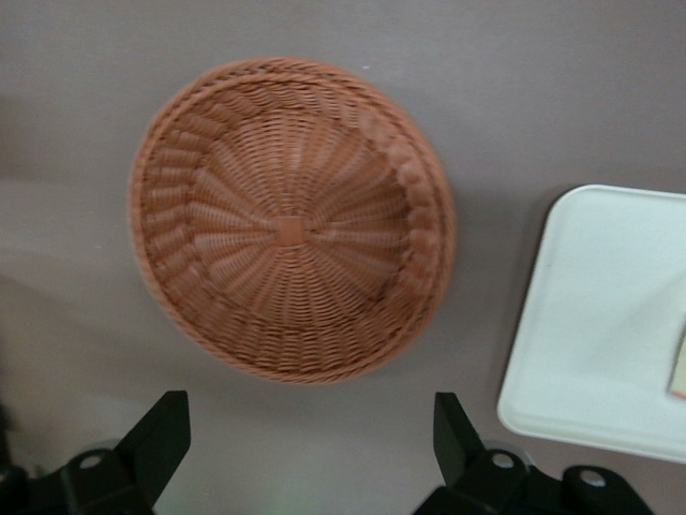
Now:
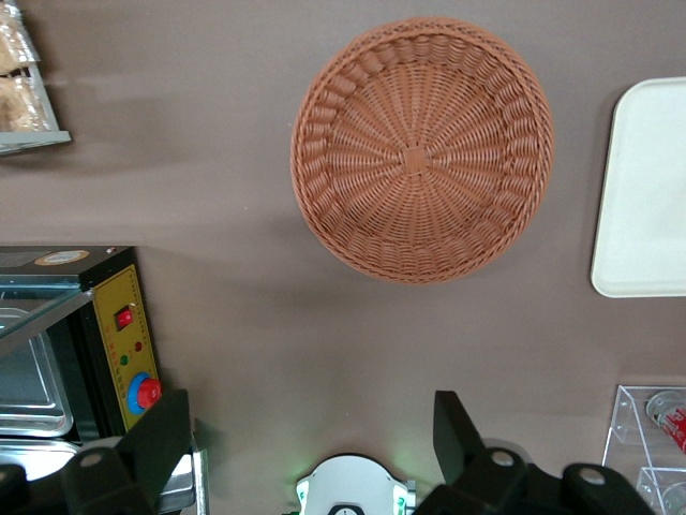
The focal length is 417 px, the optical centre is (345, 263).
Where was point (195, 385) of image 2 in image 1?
[39, 430]
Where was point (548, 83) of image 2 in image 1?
[470, 163]
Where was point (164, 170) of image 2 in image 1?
[3, 184]
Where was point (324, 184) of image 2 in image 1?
[181, 239]
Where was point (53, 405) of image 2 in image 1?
out of view
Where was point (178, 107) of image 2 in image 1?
[19, 113]
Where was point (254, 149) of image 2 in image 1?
[109, 180]
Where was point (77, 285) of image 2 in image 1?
out of view
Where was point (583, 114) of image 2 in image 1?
[510, 209]
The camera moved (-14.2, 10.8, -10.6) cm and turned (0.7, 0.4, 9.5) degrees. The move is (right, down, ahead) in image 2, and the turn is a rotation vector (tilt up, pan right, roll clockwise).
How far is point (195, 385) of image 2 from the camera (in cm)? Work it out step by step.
In image 1: (39, 430)
Lens distortion: small
Corrected for the turn = (39, 430) rotated by (-0.7, -0.4, -9.5) degrees = (65, 486)
Parallax in x = 65 − 195 = -130 px
Pixels from centre = 65 − 345 = -280 px
Depth = (focal length × move right − pixels from centre × move ahead) / parallax = (417 × (-14.2) − (-280) × (-10.6)) / (-130) = (-5921.4 − 2968) / (-130) = -8889.4 / (-130) = 68.4 cm
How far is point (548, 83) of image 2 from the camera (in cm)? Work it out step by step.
In image 1: (470, 163)
Lens distortion: small
Corrected for the turn = (470, 163) rotated by (-0.7, -0.4, -9.5) degrees = (449, 150)
Parallax in x = 449 − 548 = -99 px
Pixels from centre = 449 − 345 = 104 px
Depth = (focal length × move right − pixels from centre × move ahead) / parallax = (417 × (-14.2) − 104 × (-10.6)) / (-99) = (-5921.4 − (-1102.4)) / (-99) = -4819 / (-99) = 48.7 cm
